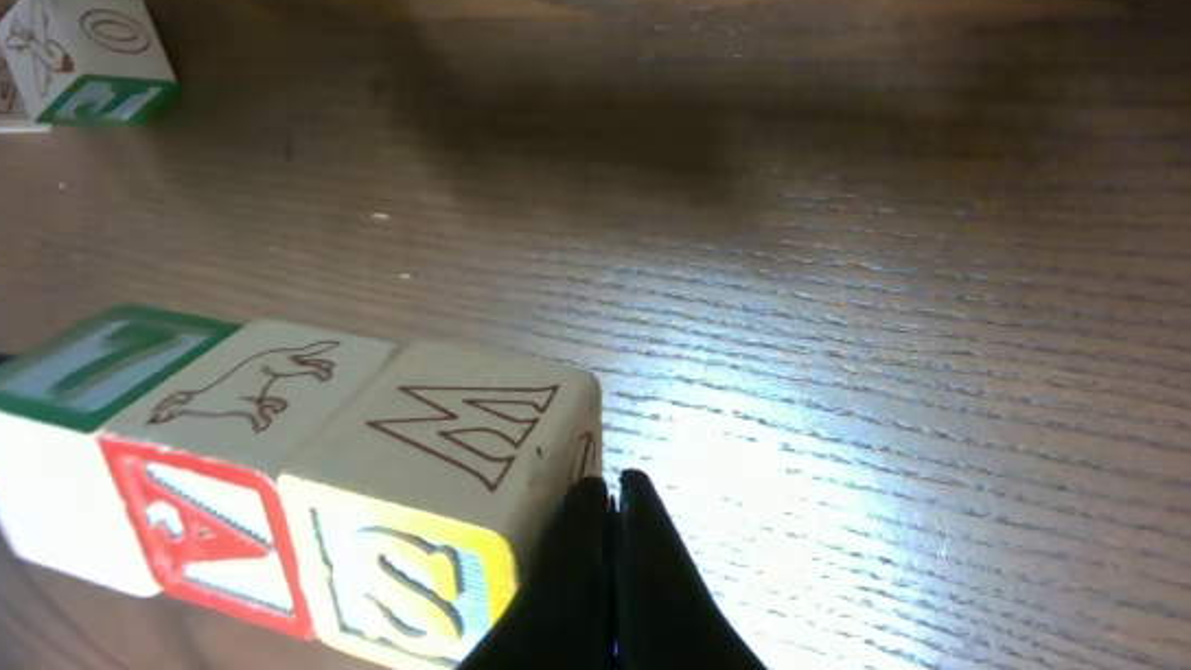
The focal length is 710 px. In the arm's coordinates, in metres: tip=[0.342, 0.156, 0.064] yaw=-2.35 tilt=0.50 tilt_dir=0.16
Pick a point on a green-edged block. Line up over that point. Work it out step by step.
Green-edged block: at (103, 99)
Where the gripper would land: (728, 384)
Offset right in the picture ≈ -0.186 m
Offset up in the picture ≈ 0.070 m
Picture right, in the arm's axes = (cos(yaw), sin(yaw)) = (cos(-2.35), sin(-2.35)) = (-0.703, -0.711)
Picture up, in the arm's axes = (-sin(yaw), cos(yaw)) = (0.711, -0.703)
Move = offset right × picture right + offset up × picture up = -0.186 × (-0.703, -0.711) + 0.070 × (0.711, -0.703) = (0.181, 0.083) m
Goal = tip + move = (0.342, 0.156) + (0.181, 0.083) = (0.523, 0.239) m
Length of the move = √(0.181² + 0.083²) = 0.199 m
Lined up to begin with (within 0.02 m)? 0.199 ≥ 0.02, so no
